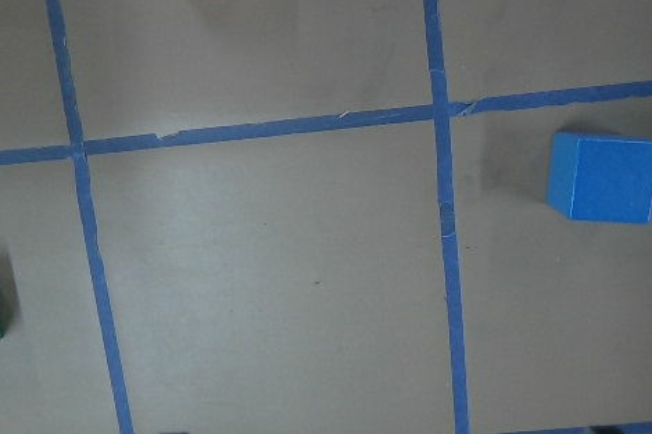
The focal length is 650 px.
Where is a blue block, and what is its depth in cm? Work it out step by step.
Position in the image: (602, 176)
Edge pixels: (600, 220), (608, 135)
Span in the image = √((608 − 600)² + (220 − 135)²) = 85 px
Actual span ≈ 5.0 cm
Distance from the camera = focal length × actual span ÷ span in the image = 650 × 5.0 ÷ 85 = 38.2 cm
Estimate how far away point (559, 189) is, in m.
0.402
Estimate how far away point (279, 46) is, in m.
0.417
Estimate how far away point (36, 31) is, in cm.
42.2
